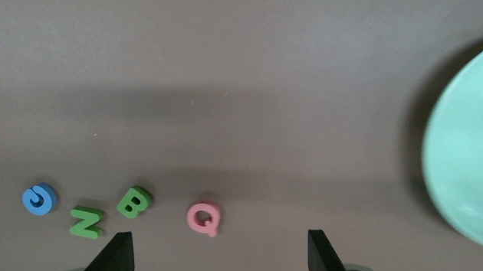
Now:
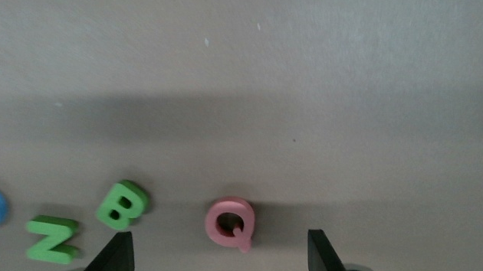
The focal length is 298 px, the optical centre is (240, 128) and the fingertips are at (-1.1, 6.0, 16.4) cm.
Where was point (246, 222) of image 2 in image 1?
[214, 217]
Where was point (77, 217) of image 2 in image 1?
[103, 208]
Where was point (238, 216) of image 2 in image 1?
[208, 213]
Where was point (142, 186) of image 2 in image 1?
[147, 190]
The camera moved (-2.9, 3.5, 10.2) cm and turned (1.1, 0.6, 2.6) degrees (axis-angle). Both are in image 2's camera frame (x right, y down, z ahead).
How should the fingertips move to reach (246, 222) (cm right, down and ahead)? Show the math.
Match in image 1: (214, 217)
Lens distortion: small
With the camera's turn undone = (214, 217) rotated by (-1.1, -0.6, -2.6) degrees = (215, 225)
Parallax in x = 215 - 246 = -31 px
Pixels from centre = 215 - 240 = -25 px
Depth = (focal length * move right - pixels from centre * move ahead) / parallax = (298 * (-2.9) - (-25) * 10.2) / (-31) = (-864.2 - (-255)) / (-31) = -609.2 / (-31) = 19.7 cm
Right of the camera = (x - centre x) * depth / focal length = (246 - 240) * 19.7 / 298 = 0.4 cm
Down from the camera = (y - centre y) * depth / focal length = (222 - 128) * 19.7 / 298 = 6.2 cm
From the fingertips = (right, down, depth) - fingertips = (0.4, 6.2, 19.7) - (-1.1, 6.0, 16.4) = (1.5, 0.2, 3.3) cm
Between the fingers? no
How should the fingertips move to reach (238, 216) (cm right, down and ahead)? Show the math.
Match in image 1: (208, 213)
Lens distortion: small
With the camera's turn undone = (208, 213) rotated by (-1.1, -0.6, -2.6) degrees = (209, 221)
Parallax in x = 209 - 238 = -29 px
Pixels from centre = 209 - 240 = -31 px
Depth = (focal length * move right - pixels from centre * move ahead) / parallax = (298 * (-2.9) - (-31) * 10.2) / (-29) = (-864.2 - (-316.2)) / (-29) = -548 / (-29) = 18.9 cm
Right of the camera = (x - centre x) * depth / focal length = (238 - 240) * 18.9 / 298 = -0.1 cm
Down from the camera = (y - centre y) * depth / focal length = (216 - 128) * 18.9 / 298 = 5.6 cm
From the fingertips = (right, down, depth) - fingertips = (-0.1, 5.6, 18.9) - (-1.1, 6.0, 16.4) = (1.0, -0.4, 2.5) cm
Between the fingers? no
